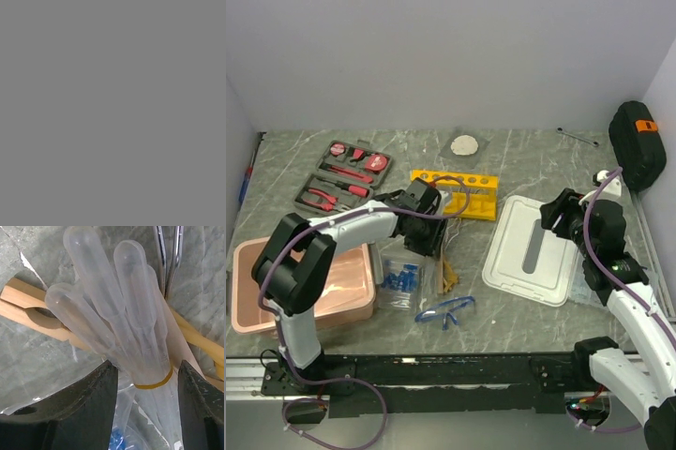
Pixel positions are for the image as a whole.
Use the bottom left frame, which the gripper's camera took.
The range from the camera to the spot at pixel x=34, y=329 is 14.2 cm.
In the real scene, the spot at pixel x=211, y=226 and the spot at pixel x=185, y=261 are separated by 2.3 cm, point to point.
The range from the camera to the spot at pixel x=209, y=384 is 9.9 cm.
